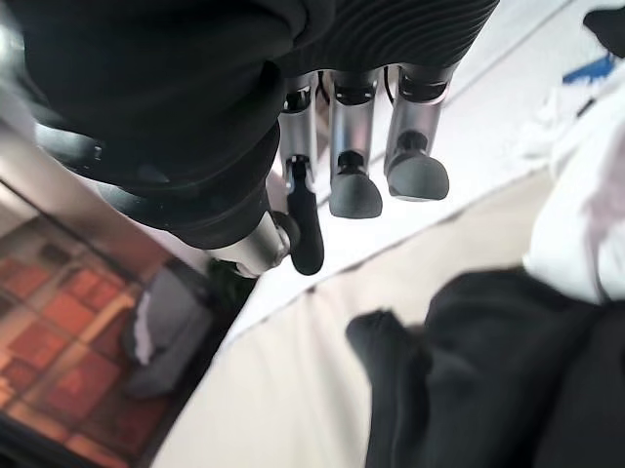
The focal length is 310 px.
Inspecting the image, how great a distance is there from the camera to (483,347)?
0.661 feet

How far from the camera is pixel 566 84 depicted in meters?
0.414

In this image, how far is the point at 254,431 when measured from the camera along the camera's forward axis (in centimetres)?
44.1

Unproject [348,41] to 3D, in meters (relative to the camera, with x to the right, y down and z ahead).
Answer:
(0.012, -0.056, 0.083)

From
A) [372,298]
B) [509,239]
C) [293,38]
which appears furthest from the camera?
[372,298]

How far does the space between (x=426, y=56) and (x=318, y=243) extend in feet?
0.243

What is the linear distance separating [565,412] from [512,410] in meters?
0.021

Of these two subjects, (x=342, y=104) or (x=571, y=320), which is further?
(x=571, y=320)

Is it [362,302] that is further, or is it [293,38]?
[362,302]

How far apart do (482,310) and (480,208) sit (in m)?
0.196

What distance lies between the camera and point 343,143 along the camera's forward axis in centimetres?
13.0

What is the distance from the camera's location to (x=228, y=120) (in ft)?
0.178

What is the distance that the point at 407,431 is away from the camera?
0.194 meters

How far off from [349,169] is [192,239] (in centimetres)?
7.9

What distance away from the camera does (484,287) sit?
0.239m

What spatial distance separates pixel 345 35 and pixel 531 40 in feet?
2.370

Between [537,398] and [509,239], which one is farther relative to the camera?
[509,239]

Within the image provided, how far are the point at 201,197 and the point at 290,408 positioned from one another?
16.26 inches

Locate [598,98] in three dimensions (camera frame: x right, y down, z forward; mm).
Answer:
(338, -170, 351)

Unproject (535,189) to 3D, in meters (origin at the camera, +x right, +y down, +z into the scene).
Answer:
(0.249, -0.061, 0.331)

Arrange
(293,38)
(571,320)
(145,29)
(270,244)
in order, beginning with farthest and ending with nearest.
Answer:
1. (571,320)
2. (270,244)
3. (293,38)
4. (145,29)

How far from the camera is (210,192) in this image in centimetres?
6.2

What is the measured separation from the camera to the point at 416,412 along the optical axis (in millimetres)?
200
